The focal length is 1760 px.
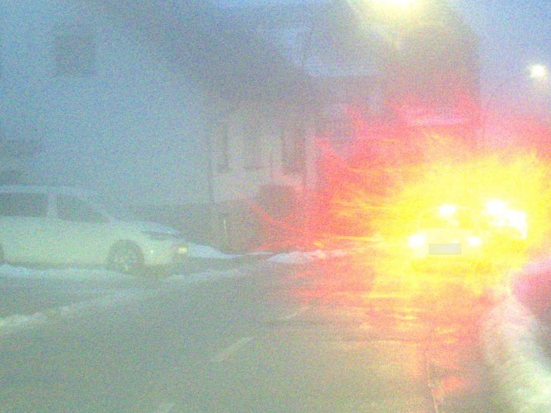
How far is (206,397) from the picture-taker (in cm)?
1421

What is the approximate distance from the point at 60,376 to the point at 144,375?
75 centimetres

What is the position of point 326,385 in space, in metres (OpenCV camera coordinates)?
(0.43, 1.50, 14.81)

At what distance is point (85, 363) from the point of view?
16.7m

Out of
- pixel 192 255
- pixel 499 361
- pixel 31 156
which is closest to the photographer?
pixel 499 361

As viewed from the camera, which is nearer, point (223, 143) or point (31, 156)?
point (31, 156)

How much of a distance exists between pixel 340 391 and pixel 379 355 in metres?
3.35

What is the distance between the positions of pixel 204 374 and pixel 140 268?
18912 millimetres

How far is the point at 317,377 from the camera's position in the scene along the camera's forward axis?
50.0ft

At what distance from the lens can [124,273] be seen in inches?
1300

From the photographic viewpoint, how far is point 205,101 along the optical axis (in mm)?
46593

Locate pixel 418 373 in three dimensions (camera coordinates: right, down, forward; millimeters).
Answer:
(1292, 1501, 15968)

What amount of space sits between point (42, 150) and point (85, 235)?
9.61 metres

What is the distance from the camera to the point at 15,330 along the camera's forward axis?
2033 cm

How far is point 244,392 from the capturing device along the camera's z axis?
1398cm

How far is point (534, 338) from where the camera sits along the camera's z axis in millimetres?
17453

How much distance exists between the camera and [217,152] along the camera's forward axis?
46.5 metres

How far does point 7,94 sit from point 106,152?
323cm

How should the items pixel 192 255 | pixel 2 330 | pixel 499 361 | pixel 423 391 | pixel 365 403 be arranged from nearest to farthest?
pixel 365 403 → pixel 423 391 → pixel 499 361 → pixel 2 330 → pixel 192 255

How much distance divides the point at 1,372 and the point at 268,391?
2.89m

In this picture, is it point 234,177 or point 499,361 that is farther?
point 234,177

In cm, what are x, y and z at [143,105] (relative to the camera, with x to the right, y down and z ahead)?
(-354, -269, 4698)

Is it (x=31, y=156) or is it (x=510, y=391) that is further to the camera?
(x=31, y=156)
